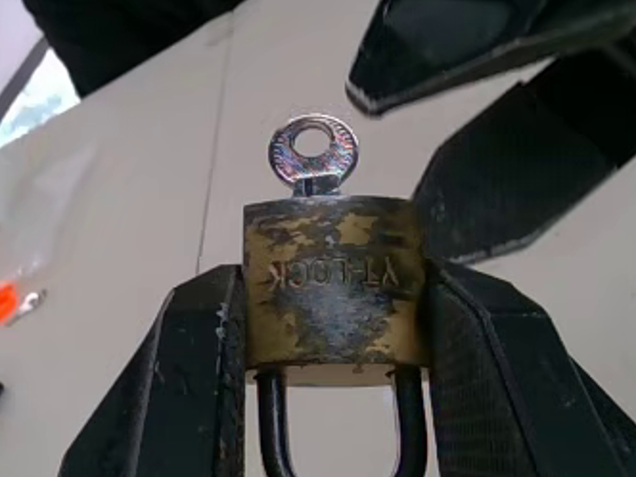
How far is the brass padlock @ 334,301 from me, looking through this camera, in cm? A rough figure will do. 9 centimetres
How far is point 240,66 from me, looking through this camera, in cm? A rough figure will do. 60 centimetres
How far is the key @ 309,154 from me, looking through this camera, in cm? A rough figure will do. 11 centimetres
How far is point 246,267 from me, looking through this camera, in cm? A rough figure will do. 10 centimetres
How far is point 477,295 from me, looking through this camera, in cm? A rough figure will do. 9 centimetres
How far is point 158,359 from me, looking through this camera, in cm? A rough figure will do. 7 centimetres
